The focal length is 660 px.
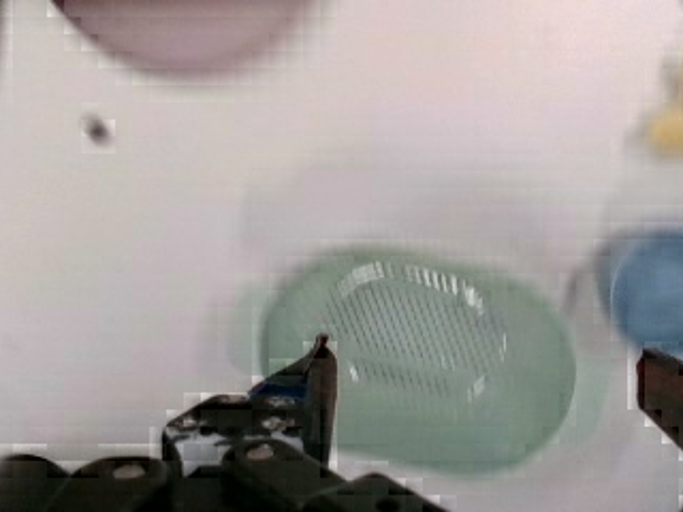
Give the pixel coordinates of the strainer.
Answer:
(427,350)

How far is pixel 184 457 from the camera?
0.108m

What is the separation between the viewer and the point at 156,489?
3.71 inches

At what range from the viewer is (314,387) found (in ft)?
0.431

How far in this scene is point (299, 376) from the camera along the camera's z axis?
13.7 centimetres

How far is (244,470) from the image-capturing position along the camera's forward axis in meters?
0.099
